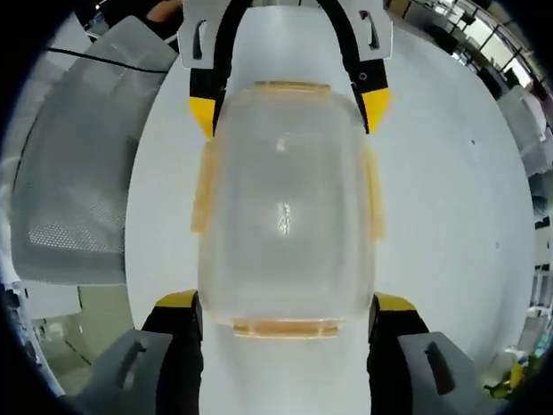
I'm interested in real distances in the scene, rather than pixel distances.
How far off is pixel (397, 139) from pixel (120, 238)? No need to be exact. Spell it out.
Thirty-nine centimetres.
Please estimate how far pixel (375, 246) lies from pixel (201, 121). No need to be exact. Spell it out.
Nineteen centimetres.
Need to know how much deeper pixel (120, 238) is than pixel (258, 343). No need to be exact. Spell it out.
Three centimetres.
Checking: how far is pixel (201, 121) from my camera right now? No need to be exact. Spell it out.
Twelve centimetres.
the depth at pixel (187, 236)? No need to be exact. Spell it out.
Eighteen centimetres.
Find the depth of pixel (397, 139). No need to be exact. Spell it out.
Twenty centimetres.
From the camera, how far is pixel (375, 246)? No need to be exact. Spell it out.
Sixteen centimetres.
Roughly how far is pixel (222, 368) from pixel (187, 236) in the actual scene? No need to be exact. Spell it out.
Sixteen centimetres.
